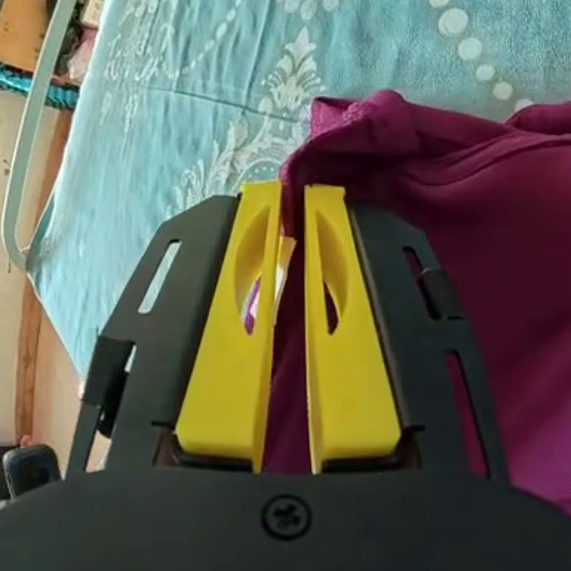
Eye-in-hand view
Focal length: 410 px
From the lens, the spot at x=9, y=120 is about 87.0 inches away.
The distance between the camera and the spot at x=565, y=11 comes out to 5.9 inches.
The estimated depth of the spot at x=441, y=30 from the camera is 7.9 inches.
Of the two, the spot at x=74, y=307 and the spot at x=215, y=337, the farther is the spot at x=74, y=307.
In this image, the depth of the spot at x=473, y=76 is roughly 7.5 inches.
Measured from the camera, the spot at x=224, y=171 is 13.8 inches away.
